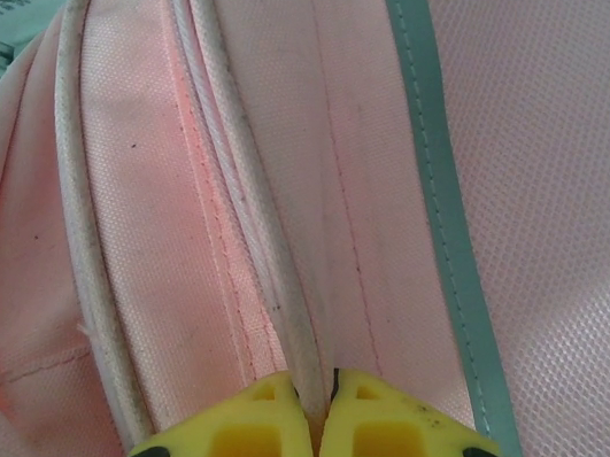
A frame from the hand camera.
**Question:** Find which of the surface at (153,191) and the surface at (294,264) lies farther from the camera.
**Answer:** the surface at (153,191)

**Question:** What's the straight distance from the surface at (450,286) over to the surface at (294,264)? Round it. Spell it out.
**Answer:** five centimetres

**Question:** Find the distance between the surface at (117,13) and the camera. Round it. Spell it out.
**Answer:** eleven centimetres

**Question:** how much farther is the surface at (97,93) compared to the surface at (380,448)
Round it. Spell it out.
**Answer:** four centimetres

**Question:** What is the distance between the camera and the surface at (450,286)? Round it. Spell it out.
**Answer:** twelve centimetres

